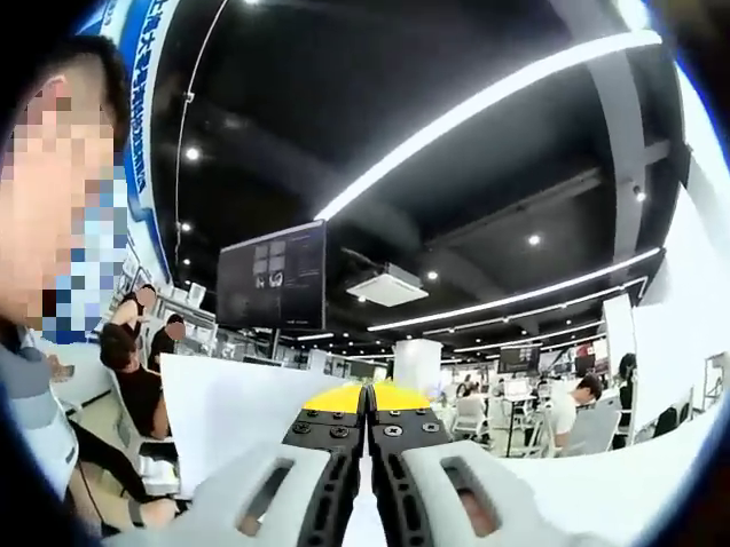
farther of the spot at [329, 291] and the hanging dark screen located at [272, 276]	spot at [329, 291]
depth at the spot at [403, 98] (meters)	1.5
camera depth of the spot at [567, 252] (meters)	2.6
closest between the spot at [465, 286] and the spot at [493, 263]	spot at [493, 263]
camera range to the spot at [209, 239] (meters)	3.4
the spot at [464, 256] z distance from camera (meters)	3.1
